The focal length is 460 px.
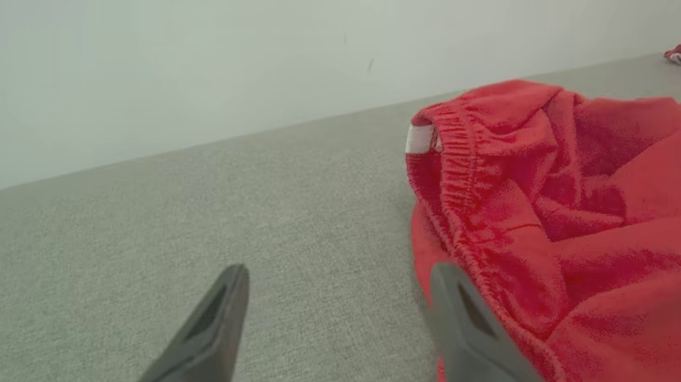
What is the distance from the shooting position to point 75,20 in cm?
51.8

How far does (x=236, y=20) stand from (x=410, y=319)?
1.529ft

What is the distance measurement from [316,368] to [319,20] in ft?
1.627

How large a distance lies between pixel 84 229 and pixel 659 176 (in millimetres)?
354

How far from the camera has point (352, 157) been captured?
14.74 inches

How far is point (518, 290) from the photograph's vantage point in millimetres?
198

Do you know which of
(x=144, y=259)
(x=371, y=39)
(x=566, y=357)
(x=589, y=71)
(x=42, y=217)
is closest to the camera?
(x=566, y=357)

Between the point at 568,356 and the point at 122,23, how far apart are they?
555 mm

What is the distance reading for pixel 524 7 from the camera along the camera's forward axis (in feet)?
2.248

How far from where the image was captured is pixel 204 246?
0.285 meters

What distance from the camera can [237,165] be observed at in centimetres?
38.6

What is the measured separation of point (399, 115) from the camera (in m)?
0.455

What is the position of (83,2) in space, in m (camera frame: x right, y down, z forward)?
(-0.277, -0.203, 0.515)

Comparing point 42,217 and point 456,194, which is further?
point 42,217

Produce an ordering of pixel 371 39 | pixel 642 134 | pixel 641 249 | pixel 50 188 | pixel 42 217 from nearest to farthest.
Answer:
pixel 641 249
pixel 642 134
pixel 42 217
pixel 50 188
pixel 371 39

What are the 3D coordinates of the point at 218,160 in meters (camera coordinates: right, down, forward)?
(-0.105, -0.026, 0.402)

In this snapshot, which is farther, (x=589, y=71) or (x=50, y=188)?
(x=589, y=71)

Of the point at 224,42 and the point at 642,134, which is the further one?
the point at 224,42

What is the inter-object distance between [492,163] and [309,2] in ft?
1.427

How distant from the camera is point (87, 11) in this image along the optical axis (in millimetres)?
519

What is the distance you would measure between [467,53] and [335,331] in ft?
1.858

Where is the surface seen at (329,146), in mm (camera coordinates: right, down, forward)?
(-9, -37, 401)

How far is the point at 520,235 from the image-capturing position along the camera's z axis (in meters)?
0.212
